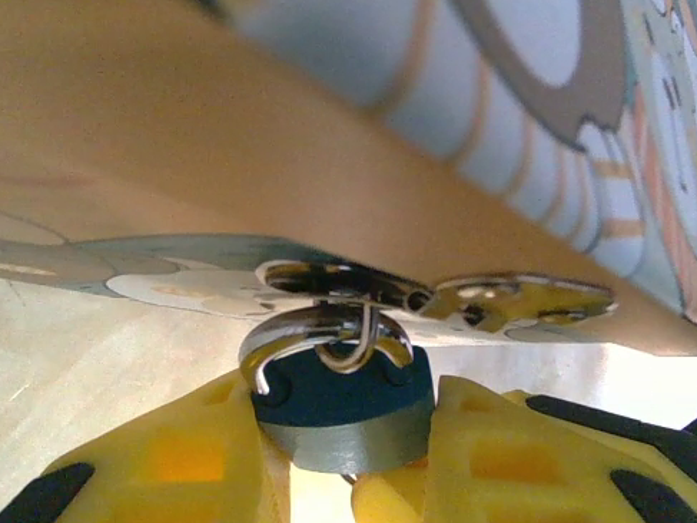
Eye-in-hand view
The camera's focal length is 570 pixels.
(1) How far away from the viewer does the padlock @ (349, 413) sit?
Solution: approximately 7.7 centimetres
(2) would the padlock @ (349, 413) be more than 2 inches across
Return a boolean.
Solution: false
